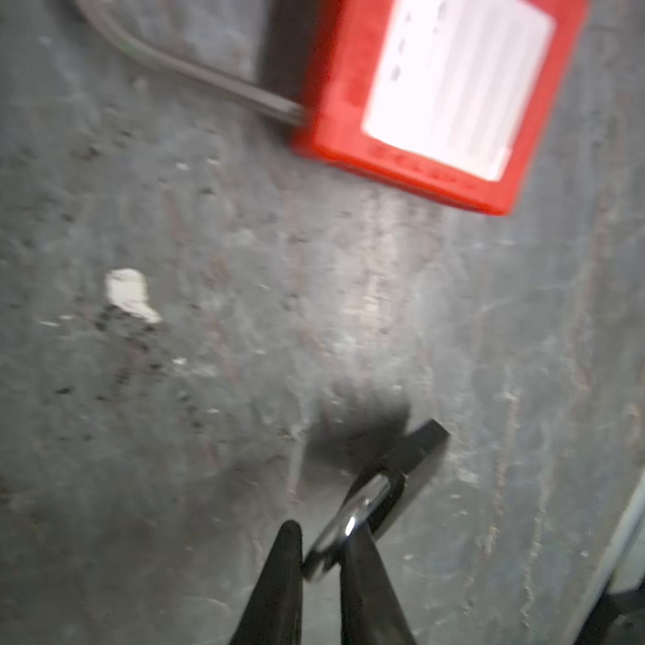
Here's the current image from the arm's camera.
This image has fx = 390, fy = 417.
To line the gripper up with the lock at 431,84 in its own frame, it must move 0.093 metres up.
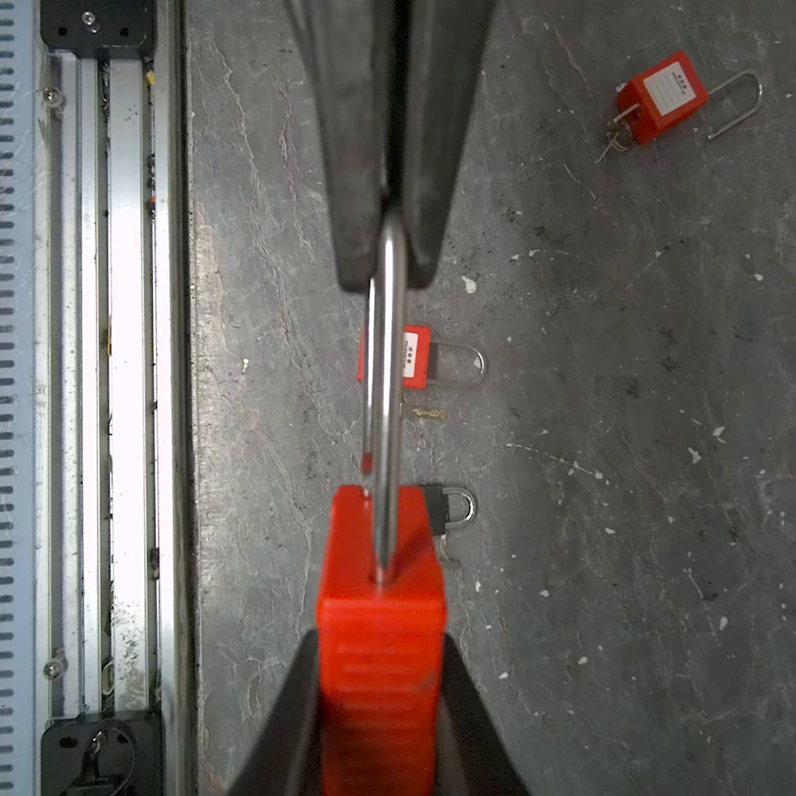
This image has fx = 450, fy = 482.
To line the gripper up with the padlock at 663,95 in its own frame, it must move 0.123 metres up.
